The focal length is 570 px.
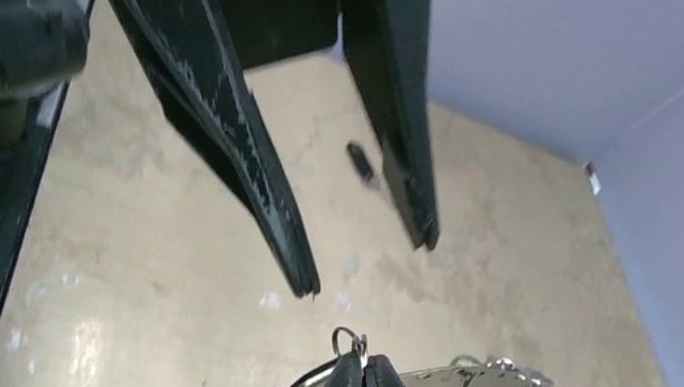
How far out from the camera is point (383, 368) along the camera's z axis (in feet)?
0.396

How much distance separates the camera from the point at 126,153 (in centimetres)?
47.4

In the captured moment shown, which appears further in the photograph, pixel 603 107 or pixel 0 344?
pixel 603 107

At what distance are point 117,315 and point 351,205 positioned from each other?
253 millimetres

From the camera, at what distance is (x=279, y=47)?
184 millimetres

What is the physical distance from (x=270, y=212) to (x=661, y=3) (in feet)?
2.399

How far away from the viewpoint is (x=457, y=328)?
0.543 metres

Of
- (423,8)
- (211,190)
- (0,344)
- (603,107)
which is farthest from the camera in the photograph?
(603,107)

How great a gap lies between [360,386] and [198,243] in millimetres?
368

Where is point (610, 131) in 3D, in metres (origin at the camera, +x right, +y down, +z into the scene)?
(0.413, -0.095, 0.862)

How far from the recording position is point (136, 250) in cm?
42.8

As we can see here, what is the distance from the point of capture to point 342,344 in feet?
1.530

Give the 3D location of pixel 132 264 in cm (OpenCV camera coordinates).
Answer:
(-15.2, 5.3, 42.0)

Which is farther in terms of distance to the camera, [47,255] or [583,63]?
[583,63]

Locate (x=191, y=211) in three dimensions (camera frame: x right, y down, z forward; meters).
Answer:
(-0.122, 0.015, 0.472)

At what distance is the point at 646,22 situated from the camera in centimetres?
71.8

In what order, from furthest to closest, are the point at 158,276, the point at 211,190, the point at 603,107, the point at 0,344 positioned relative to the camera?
the point at 603,107 > the point at 211,190 > the point at 158,276 > the point at 0,344

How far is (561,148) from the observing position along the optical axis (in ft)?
2.888

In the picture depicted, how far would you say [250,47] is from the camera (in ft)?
0.587

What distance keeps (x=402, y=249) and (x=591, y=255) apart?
331 millimetres

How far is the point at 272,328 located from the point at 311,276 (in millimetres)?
310

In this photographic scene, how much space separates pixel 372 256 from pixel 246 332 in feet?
0.520
